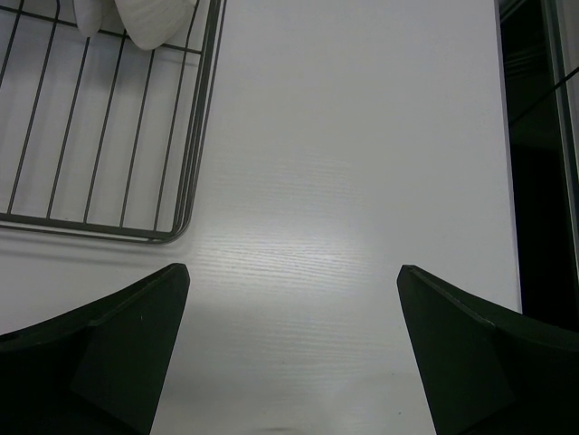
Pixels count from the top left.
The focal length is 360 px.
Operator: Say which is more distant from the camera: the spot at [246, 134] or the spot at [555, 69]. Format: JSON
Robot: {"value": "spot at [555, 69]"}
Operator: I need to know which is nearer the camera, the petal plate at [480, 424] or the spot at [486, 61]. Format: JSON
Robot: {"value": null}
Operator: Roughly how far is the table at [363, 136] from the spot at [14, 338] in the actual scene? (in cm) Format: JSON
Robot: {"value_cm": 38.9}
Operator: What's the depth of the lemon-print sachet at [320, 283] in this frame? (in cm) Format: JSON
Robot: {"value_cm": null}
